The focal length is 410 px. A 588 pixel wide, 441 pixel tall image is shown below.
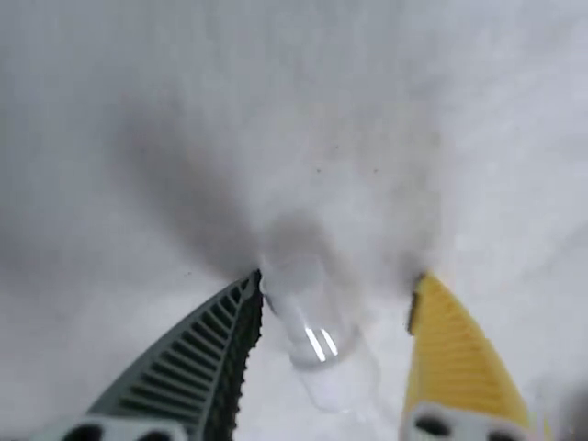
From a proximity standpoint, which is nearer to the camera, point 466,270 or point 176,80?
point 176,80

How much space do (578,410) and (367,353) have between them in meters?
0.086

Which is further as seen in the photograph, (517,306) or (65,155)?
(517,306)

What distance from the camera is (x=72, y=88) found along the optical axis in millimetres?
103

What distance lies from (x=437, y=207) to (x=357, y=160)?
1.07 inches

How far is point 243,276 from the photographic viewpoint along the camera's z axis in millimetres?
125

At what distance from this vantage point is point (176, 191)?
114 mm

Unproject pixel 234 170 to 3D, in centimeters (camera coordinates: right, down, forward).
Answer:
(-1.6, -1.4, 11.2)

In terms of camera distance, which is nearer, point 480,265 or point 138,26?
point 138,26

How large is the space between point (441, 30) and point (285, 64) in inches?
1.50

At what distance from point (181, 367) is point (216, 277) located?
3.7 cm

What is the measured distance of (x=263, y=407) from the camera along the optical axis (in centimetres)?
14.8

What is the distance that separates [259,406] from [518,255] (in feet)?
0.326

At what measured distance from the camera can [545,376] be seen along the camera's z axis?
0.472ft

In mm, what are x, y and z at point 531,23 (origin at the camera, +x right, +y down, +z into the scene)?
(57, -48, 100)

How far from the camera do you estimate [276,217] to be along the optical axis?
0.118m

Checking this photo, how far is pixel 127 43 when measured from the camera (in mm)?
99

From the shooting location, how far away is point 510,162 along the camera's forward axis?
0.113 m

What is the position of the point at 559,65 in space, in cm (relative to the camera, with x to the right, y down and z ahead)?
(6.6, -3.9, 10.4)

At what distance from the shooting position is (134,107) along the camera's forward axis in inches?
4.14

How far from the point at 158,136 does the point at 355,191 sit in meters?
0.054
